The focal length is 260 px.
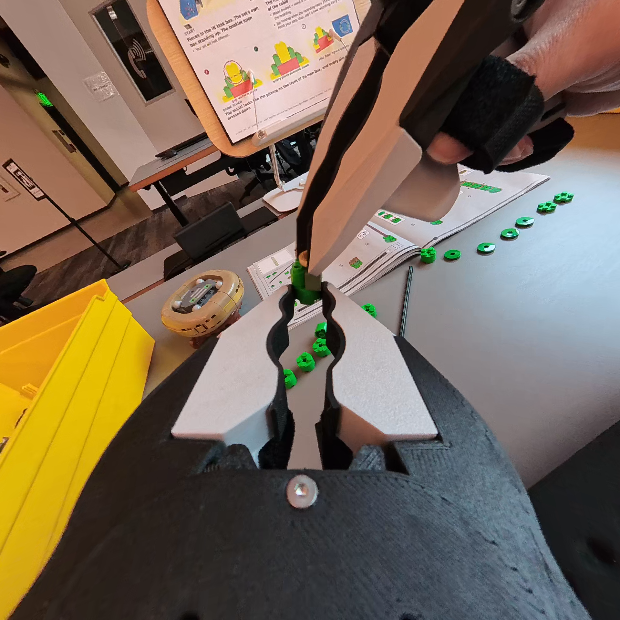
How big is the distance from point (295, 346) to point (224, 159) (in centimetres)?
160.8

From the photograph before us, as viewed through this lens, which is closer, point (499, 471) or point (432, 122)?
point (499, 471)

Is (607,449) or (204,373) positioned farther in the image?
(607,449)

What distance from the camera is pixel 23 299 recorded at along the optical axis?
2.170 m

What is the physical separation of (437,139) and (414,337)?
6.74 inches

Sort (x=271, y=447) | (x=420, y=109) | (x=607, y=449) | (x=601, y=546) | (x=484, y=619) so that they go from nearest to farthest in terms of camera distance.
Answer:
(x=484, y=619) < (x=420, y=109) < (x=601, y=546) < (x=607, y=449) < (x=271, y=447)

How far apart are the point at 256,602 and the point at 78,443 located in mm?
242

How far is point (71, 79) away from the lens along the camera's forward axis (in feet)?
9.875

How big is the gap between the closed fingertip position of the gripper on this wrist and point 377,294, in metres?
0.153

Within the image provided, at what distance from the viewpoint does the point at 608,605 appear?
0.330 feet

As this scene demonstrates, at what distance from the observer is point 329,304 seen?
4.68 inches

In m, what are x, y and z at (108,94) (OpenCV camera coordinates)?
(-2.465, -2.643, 3.184)

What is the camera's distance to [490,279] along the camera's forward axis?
0.825 feet

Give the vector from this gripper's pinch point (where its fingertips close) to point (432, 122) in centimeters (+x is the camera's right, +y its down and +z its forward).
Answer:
(4.0, -4.6, -6.8)

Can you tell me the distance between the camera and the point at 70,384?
212 millimetres

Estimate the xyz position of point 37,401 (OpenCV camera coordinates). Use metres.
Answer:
(-0.190, 0.064, 0.181)

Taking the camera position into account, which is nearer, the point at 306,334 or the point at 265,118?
the point at 306,334

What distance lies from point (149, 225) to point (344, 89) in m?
4.382

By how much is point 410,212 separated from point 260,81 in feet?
1.515

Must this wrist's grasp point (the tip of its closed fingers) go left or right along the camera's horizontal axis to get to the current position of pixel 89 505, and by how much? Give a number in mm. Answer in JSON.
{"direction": "left", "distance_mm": 43}

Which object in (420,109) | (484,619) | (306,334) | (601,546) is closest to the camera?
(484,619)

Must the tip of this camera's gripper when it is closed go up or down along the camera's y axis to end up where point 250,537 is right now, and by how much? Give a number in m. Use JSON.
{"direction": "down", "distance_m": 0.053}

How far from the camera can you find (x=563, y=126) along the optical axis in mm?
130

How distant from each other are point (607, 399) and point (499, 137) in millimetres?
178

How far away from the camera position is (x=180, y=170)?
1.483 m

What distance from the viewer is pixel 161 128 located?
11.468 ft

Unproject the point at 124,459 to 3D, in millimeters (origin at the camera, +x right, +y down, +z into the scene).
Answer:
(-42, 34, 59)
